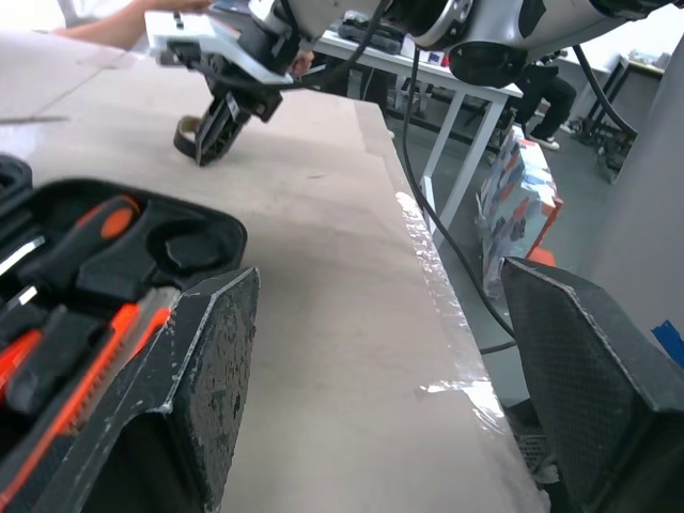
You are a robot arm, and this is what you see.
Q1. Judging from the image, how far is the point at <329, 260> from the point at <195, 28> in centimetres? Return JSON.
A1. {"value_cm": 19.1}

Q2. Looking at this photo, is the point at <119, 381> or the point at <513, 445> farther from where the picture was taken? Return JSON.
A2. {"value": "point at <513, 445>"}

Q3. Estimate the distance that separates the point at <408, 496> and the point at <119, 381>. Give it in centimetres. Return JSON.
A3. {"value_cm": 17.2}

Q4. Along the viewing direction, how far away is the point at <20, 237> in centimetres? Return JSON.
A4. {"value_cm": 24.1}

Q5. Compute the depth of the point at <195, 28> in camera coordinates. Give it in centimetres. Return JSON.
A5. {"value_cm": 29.2}

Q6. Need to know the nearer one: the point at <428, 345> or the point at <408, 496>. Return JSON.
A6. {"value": "point at <408, 496>"}

